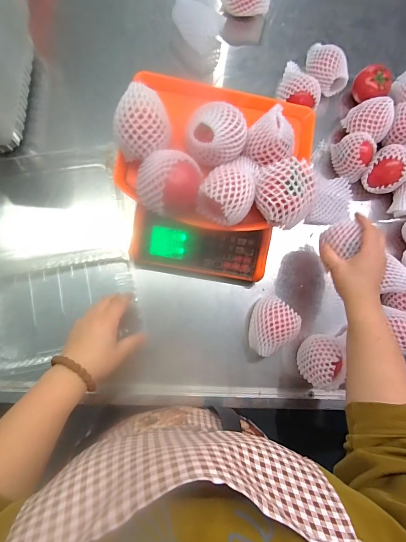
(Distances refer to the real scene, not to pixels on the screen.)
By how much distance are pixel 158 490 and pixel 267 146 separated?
401 mm

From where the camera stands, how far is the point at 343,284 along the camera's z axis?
0.46 metres

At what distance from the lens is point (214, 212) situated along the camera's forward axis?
0.45m

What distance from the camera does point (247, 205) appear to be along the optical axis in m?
0.43

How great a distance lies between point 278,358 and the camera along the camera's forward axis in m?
0.57

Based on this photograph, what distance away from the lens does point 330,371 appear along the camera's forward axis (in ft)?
1.57

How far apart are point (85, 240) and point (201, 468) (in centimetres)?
44.2

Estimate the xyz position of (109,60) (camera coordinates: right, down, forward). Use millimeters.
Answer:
(-183, -411, 606)

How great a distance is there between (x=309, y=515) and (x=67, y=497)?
0.17 meters

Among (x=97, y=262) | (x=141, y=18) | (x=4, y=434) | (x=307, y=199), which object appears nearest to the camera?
(x=4, y=434)

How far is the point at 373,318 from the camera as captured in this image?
0.42 meters

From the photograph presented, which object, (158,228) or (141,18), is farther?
(141,18)

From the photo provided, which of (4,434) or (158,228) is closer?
(4,434)

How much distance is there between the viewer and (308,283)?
24.76 inches

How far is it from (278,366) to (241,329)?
96 millimetres

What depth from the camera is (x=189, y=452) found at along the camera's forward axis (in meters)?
0.23

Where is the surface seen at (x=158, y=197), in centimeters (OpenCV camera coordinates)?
(-5.6, -9.3, 39.4)

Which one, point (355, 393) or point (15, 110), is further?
point (15, 110)

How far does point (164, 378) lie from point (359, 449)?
29.9cm

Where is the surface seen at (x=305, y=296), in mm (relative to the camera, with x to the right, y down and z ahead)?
(207, 52, 628)

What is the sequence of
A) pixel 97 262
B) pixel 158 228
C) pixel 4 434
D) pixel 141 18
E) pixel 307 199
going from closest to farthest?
pixel 4 434
pixel 307 199
pixel 158 228
pixel 97 262
pixel 141 18

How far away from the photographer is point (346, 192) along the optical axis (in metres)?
0.58

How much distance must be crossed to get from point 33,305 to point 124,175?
275mm
